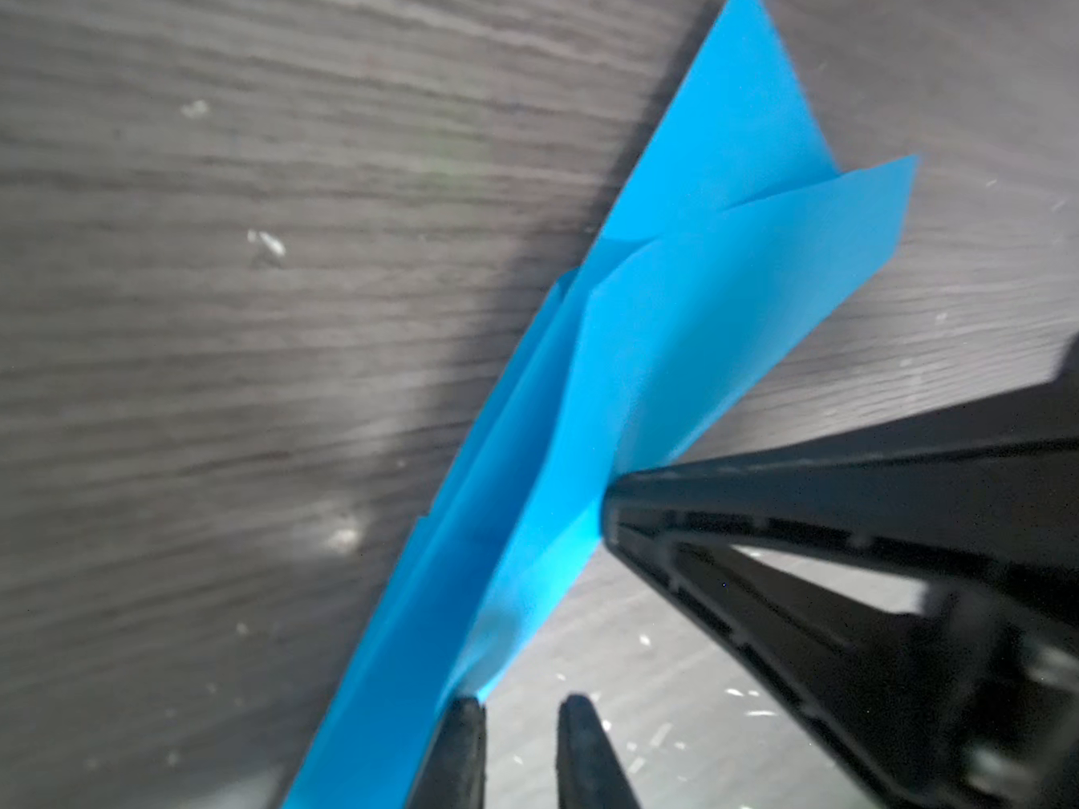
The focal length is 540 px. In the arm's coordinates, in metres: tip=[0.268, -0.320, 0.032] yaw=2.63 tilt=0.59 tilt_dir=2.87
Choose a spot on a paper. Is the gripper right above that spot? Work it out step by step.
Paper: at (741, 238)
Spot straight below the gripper: (478, 690)
Gap right in the picture ≈ 0.060 m
Gap up in the picture ≈ 0.076 m
Picture right, in the arm's axes = (cos(yaw), sin(yaw)) = (cos(2.63), sin(2.63)) = (-0.872, 0.490)
Picture up, in the arm's axes = (-sin(yaw), cos(yaw)) = (-0.490, -0.872)
Move = gap right · picture right + gap up · picture up = 0.060 · (-0.872, 0.490) + 0.076 · (-0.490, -0.872) = (-0.090, -0.037) m
Goal = tip + move = (0.268, -0.320) + (-0.090, -0.037) = (0.178, -0.357) m
Distance to move = √((-0.090)² + (-0.037)²) = 0.097 m
Lined up (within 0.02 m)? 0.097 ≥ 0.02, so no
